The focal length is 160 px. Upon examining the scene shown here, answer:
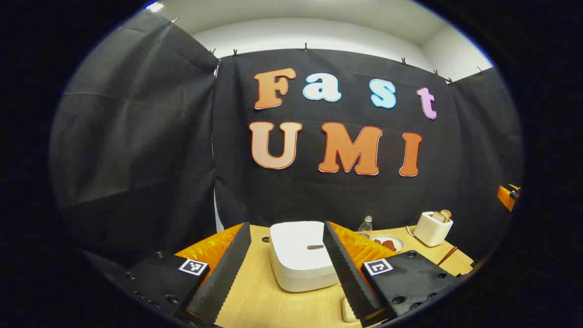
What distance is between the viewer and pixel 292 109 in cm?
89.4

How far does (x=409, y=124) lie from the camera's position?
785mm

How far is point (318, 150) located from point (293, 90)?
45.5 centimetres

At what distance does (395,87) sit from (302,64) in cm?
65.2

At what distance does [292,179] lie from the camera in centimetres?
92.0

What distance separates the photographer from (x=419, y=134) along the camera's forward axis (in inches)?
30.57

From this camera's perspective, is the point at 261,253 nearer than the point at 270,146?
Yes

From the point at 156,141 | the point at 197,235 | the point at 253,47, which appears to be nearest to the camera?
the point at 156,141

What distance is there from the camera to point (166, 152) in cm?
60.2

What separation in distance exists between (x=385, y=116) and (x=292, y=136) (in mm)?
599

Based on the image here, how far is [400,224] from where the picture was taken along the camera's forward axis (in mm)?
820

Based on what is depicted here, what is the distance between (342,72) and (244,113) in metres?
0.72

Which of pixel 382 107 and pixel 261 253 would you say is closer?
pixel 261 253

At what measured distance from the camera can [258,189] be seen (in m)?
0.97

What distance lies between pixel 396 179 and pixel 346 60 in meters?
0.94

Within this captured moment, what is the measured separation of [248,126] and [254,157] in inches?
8.92

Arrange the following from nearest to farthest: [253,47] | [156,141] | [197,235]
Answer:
[156,141] → [197,235] → [253,47]

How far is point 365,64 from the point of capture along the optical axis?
2.638 ft

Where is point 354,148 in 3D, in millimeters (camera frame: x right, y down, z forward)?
(354, -95, 846)

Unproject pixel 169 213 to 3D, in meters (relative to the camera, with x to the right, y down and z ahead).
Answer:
(-0.616, 0.293, 0.599)

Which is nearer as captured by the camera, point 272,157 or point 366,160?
point 366,160

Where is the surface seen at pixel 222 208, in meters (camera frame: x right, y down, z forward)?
(-0.483, 0.362, 1.014)

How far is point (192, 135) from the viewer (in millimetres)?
797
